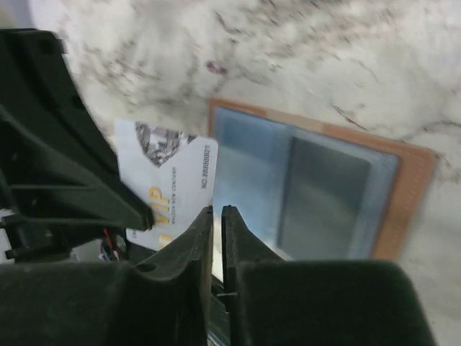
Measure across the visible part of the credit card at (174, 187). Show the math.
Physical size ≈ 4.8 cm
Endpoints: (126, 184), (212, 191)
Size in pixels = √((212 - 126)² + (191 - 184)²) = 86 px
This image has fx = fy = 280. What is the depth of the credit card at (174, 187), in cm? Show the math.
Depth = focal length × physical size / size in pixels = 280 × 4.8 / 86 = 15.6 cm
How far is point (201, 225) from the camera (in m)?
0.11
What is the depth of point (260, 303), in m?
0.03
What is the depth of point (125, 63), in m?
0.32
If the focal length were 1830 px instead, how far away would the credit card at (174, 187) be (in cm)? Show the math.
Depth = focal length × physical size / size in pixels = 1830 × 4.8 / 86 = 102.1 cm
